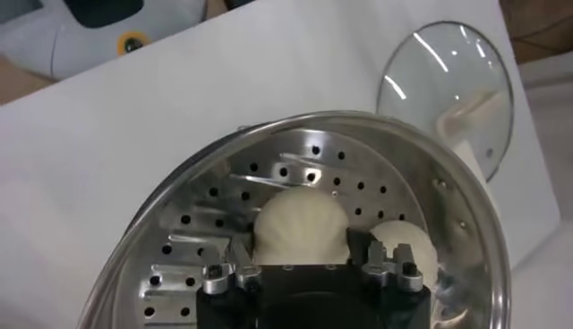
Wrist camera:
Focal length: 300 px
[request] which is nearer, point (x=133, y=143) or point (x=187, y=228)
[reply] Looking at point (x=133, y=143) and point (x=187, y=228), what sits nearer the lens is point (x=187, y=228).
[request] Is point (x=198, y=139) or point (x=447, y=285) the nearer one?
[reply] Of point (x=198, y=139) and point (x=447, y=285), the lower depth value goes to point (x=447, y=285).
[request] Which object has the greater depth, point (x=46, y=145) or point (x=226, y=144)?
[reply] Looking at point (x=46, y=145) and point (x=226, y=144), the one further back is point (x=46, y=145).
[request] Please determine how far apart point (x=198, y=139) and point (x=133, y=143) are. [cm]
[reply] Straight-line distance, point (x=198, y=139) to point (x=133, y=143): 7.2 cm.
